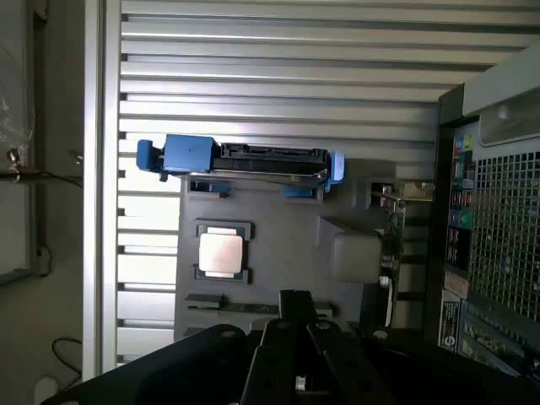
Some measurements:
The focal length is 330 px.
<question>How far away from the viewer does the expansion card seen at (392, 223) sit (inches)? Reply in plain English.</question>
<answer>From the viewpoint of this photo, the expansion card seen at (392, 223) is 10.8 inches away.</answer>
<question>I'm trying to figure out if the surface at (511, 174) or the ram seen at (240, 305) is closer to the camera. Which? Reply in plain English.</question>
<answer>Checking the surface at (511, 174) against the ram seen at (240, 305), the one with less depth is the surface at (511, 174).</answer>
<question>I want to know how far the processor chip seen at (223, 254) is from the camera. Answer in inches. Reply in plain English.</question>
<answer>Seen from the camera, the processor chip seen at (223, 254) lies at a depth of 12.9 inches.</answer>
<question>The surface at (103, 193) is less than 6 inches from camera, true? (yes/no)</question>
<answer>no</answer>
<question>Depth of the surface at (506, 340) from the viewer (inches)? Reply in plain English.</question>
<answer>The estimated depth of the surface at (506, 340) from the camera is 10.2 inches.</answer>
